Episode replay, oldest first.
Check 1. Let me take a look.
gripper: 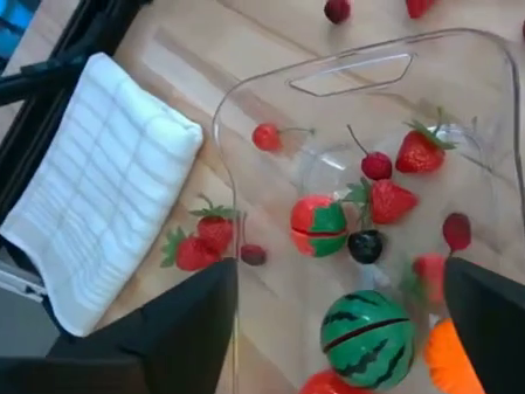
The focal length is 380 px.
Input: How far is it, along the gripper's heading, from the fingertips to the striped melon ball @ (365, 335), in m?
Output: About 0.091 m.
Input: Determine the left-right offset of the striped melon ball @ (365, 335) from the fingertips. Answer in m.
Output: Right by 0.019 m.
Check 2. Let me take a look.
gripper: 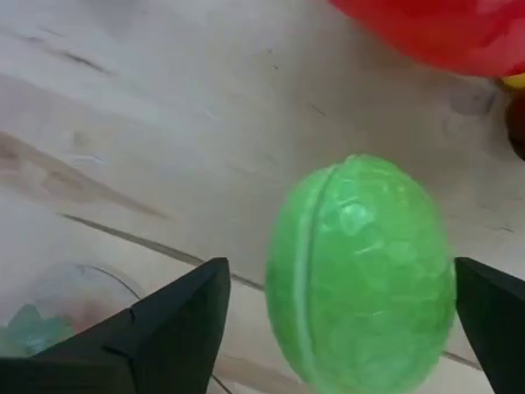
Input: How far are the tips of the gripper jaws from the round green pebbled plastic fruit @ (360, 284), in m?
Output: About 0.025 m.
